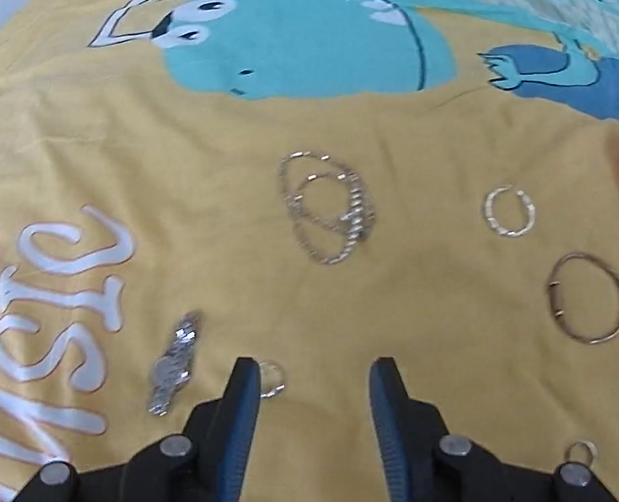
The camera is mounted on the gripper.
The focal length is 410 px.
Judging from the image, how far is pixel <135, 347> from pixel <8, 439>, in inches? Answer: 4.4 inches.
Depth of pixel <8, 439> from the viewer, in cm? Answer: 18.9 centimeters.
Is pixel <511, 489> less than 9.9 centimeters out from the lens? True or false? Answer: True.
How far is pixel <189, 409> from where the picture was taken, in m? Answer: 0.217 meters.
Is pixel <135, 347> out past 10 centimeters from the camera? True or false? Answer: True.
